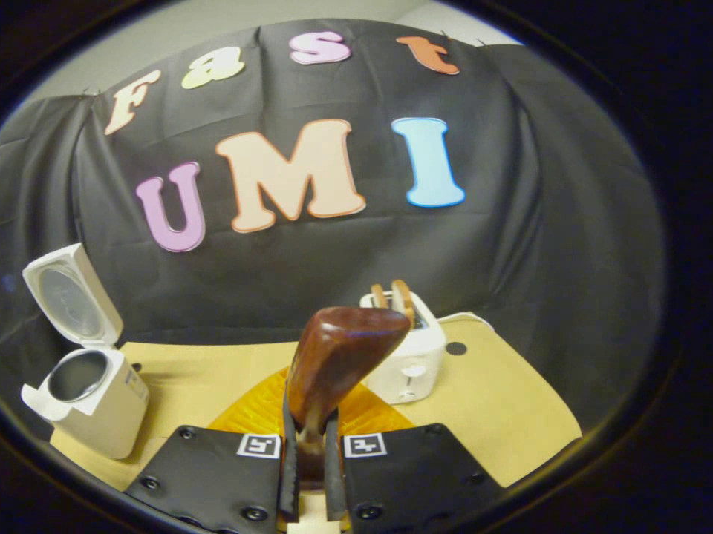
Query: Distance from camera: which is greater, the surface at (x=140, y=227) or the surface at (x=204, y=370)?
Result: the surface at (x=140, y=227)
Query: Camera-to-surface at (x=110, y=259) range? Round it.
Result: about 51 cm
Query: Depth estimate for the surface at (x=476, y=354), please. Round it.
Result: about 50 cm
Query: Does the surface at (x=382, y=387) sit beyond the 60 cm mark from the camera?
Result: no
Query: So how far away from us is the surface at (x=382, y=240) in this picture? Round it.
Result: about 67 cm
Query: Checking: how far is the surface at (x=236, y=327) from my camera right now? Round it.
Result: about 71 cm
